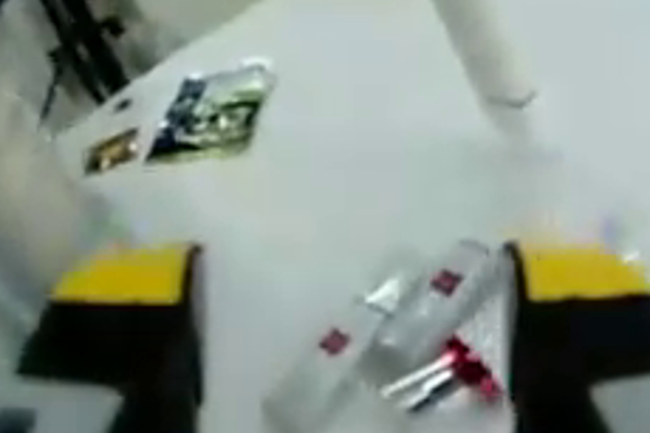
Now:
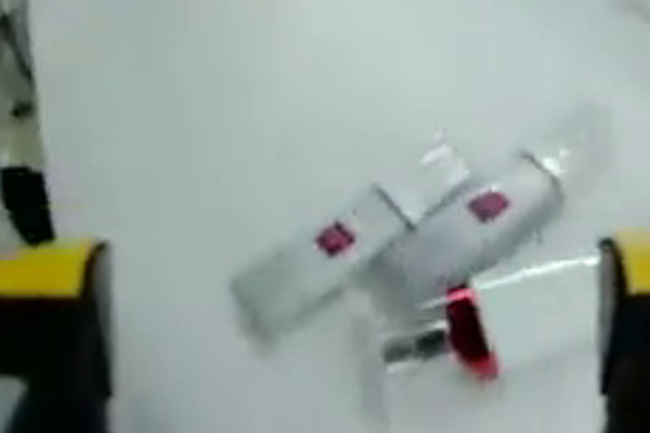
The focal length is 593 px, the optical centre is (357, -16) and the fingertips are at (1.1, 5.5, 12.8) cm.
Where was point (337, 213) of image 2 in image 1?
[330, 322]
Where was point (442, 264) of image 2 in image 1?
[423, 336]
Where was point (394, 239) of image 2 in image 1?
[380, 327]
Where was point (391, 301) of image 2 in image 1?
[391, 379]
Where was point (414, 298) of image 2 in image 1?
[412, 366]
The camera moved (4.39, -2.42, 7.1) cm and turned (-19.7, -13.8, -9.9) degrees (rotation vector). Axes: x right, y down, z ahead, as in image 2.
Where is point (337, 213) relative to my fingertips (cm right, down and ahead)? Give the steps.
Match in image 1: (330, 322)
Lens distortion: too large to triangulate
Estimated depth: about 24.9 cm
Right of the camera: about -0.9 cm
Down from the camera: about 10.2 cm
Offset = (right, down, depth) - fingertips = (-0.9, 10.2, 24.9) - (1.1, 5.5, 12.8) = (-2.0, 4.7, 12.1) cm
Would closing now pinch that exact spot? no
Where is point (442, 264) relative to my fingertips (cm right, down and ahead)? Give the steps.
Match in image 1: (423, 336)
Lens distortion: too large to triangulate
Estimated depth: about 22.0 cm
Right of the camera: about 3.4 cm
Down from the camera: about 11.4 cm
Offset = (right, down, depth) - fingertips = (3.4, 11.4, 22.0) - (1.1, 5.5, 12.8) = (2.3, 5.9, 9.2) cm
Would closing now pinch that exact spot? no
